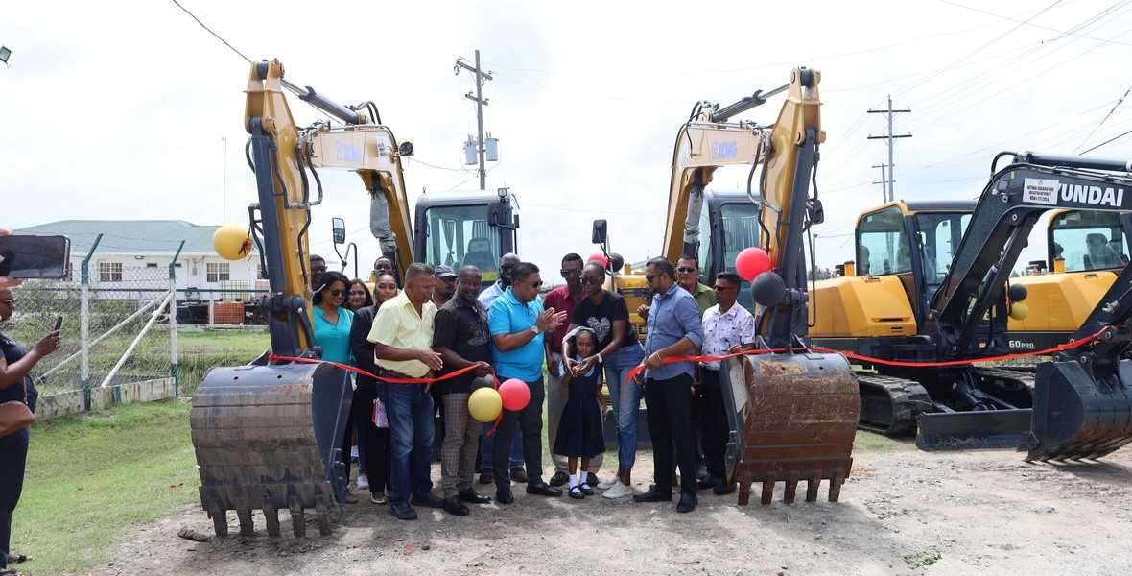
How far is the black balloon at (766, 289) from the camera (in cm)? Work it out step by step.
Opposite edges: (751, 288), (786, 288)
True span ≈ 26.9 cm
Span in the image = 786 - 751 = 35 px
Focal length ≈ 860 px
Depth = focal length × true span / span in the image = 860 × 26.9 / 35 = 661.0 cm
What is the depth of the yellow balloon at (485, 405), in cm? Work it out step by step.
Opposite edges: (484, 386), (484, 423)
True span ≈ 25.4 cm
Span in the image = 423 - 386 = 37 px
Depth = focal length × true span / span in the image = 860 × 25.4 / 37 = 590.4 cm
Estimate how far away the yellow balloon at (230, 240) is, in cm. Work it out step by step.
Opposite edges: (212, 242), (252, 242)
True span ≈ 30.9 cm
Span in the image = 252 - 212 = 40 px
Depth = focal length × true span / span in the image = 860 × 30.9 / 40 = 664.4 cm
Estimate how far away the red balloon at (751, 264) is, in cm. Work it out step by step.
Opposite edges: (736, 272), (767, 253)
True span ≈ 29.2 cm
Span in the image = √((767 - 736)² + (272 - 253)²) = 36 px
Depth = focal length × true span / span in the image = 860 × 29.2 / 36 = 697.6 cm
